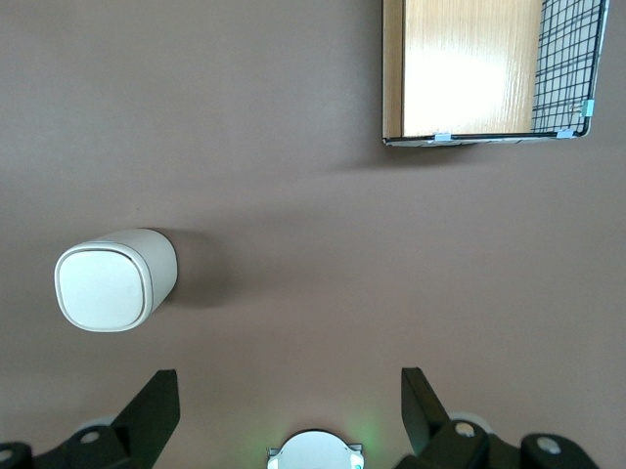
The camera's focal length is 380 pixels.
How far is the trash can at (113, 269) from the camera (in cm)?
53.8
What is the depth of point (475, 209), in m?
0.637
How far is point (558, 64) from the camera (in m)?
0.403
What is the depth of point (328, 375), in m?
0.707
